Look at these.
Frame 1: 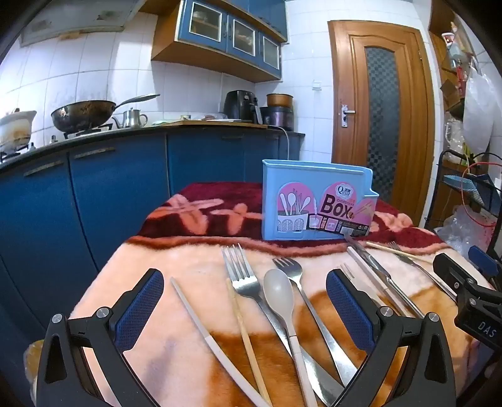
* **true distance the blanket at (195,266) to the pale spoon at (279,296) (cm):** 10
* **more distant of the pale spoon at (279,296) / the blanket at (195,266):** blanket
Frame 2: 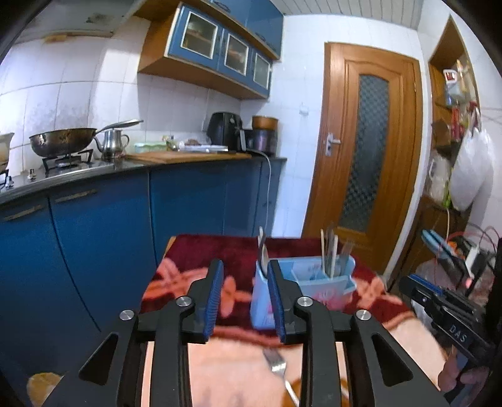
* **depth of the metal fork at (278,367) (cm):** 21
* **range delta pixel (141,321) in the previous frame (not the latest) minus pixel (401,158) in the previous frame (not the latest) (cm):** -99
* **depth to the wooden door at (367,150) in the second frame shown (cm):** 120
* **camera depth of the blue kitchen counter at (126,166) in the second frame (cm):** 55
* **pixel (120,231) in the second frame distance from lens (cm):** 58
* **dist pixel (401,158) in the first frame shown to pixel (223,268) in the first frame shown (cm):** 153
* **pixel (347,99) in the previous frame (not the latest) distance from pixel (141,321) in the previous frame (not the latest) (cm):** 161
